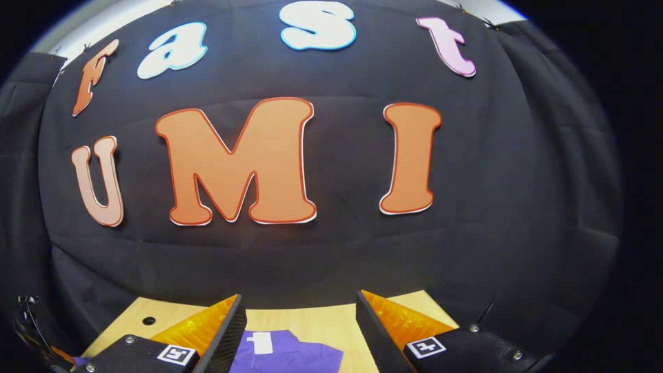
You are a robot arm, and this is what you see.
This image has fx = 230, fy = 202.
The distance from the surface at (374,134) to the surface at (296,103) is 18.9 centimeters.
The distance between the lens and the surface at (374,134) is 48.7 centimeters.
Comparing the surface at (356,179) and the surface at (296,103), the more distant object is the surface at (356,179).
